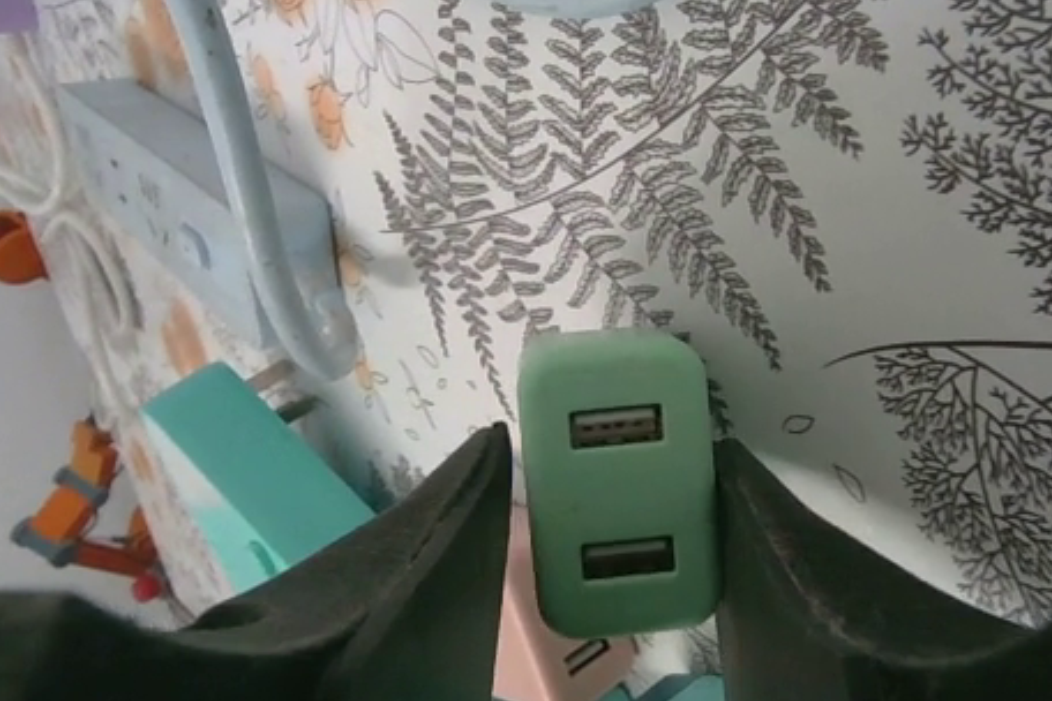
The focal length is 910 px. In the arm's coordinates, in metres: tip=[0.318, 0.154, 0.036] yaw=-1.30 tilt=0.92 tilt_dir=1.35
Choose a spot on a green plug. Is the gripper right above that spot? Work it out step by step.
Green plug: at (617, 420)
Going straight down, the gripper lands at: (704, 407)
Error right in the picture ≈ 0.013 m (measured in the arm's xy plane; from this camera angle, the point appears left of the landing spot)
Error up in the picture ≈ 0.016 m
Picture right, in the arm's axes = (cos(yaw), sin(yaw)) = (cos(-1.30), sin(-1.30)) = (0.267, -0.964)
Picture up, in the arm's axes = (-sin(yaw), cos(yaw)) = (0.964, 0.267)
Move = error right × picture right + error up × picture up = 0.013 × (0.267, -0.964) + 0.016 × (0.964, 0.267) = (0.019, -0.008) m
Target = tip + move = (0.318, 0.154) + (0.019, -0.008) = (0.337, 0.146) m
Length of the move = √(0.019² + (-0.008)²) = 0.021 m
Lined up (within 0.02 m)? 0.021 ≥ 0.02, so no
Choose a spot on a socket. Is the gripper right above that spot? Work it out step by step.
Socket: at (144, 155)
Going straight down, the gripper lands at: (704, 407)
Error right in the picture ≈ -0.211 m
Error up in the picture ≈ 0.006 m
Picture right, in the arm's axes = (cos(yaw), sin(yaw)) = (cos(-1.30), sin(-1.30)) = (0.267, -0.964)
Picture up, in the arm's axes = (-sin(yaw), cos(yaw)) = (0.964, 0.267)
Move = error right × picture right + error up × picture up = -0.211 × (0.267, -0.964) + 0.006 × (0.964, 0.267) = (-0.051, 0.205) m
Target = tip + move = (0.318, 0.154) + (-0.051, 0.205) = (0.267, 0.359) m
Length of the move = √((-0.051)² + 0.205²) = 0.211 m
Lined up (within 0.02 m)? 0.211 ≥ 0.02, so no
